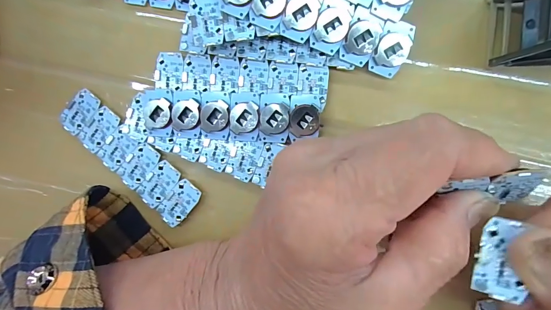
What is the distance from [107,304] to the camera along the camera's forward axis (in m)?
0.14

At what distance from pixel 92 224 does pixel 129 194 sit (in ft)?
0.10

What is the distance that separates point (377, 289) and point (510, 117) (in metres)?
0.14

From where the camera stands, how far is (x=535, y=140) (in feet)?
0.58

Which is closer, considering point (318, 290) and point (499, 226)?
point (318, 290)

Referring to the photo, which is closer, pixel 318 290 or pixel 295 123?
pixel 318 290

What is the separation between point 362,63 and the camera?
0.18m

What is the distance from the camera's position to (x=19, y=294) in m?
0.15

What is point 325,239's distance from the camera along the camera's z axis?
8.8 centimetres

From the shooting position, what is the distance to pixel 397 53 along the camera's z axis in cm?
17.3

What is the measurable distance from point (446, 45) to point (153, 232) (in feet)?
0.70

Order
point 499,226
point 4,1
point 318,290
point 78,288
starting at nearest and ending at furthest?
point 318,290 → point 499,226 → point 78,288 → point 4,1

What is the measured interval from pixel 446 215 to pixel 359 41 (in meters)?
0.10

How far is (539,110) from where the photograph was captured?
17.8cm

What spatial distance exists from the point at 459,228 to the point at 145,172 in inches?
6.91

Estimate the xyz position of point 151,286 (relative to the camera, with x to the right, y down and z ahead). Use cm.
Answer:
(-5.9, 6.3, 14.8)

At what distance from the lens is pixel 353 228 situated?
0.290 ft

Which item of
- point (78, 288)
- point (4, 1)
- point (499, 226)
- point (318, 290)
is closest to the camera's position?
point (318, 290)

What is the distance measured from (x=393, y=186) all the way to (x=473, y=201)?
1.95 inches

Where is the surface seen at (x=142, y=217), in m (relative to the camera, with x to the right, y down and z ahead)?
(-0.088, 0.041, 0.206)

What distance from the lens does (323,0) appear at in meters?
0.17

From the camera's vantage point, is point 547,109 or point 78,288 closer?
point 78,288

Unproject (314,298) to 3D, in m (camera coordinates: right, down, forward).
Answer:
(0.012, 0.046, 0.099)
